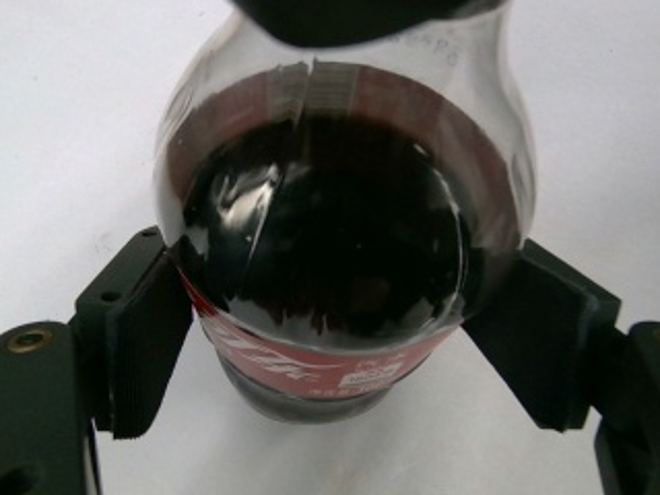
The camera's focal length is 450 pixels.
**Note to self: check how much farther the point at x=543, y=67 is from the camera than the point at x=438, y=168.**
19.6 cm

**How far back from the lens is the cola bottle at x=341, y=225?**
6.6 cm

**Which is nearest the camera out of the point at x=60, y=186 and the point at x=531, y=351?**
The point at x=531, y=351

**Looking from the camera, how much further away is the point at x=625, y=207 than the point at x=13, y=217?**
3.2 cm

**camera to the point at x=300, y=448 distance pls**
16.6 cm

**Judging from the image, how far is the point at x=438, y=168 from the cola bottle at x=341, y=225?**
1.8 cm

**Can you estimate how far the point at x=13, y=217 is from the point at x=625, y=207?**
29.0 cm

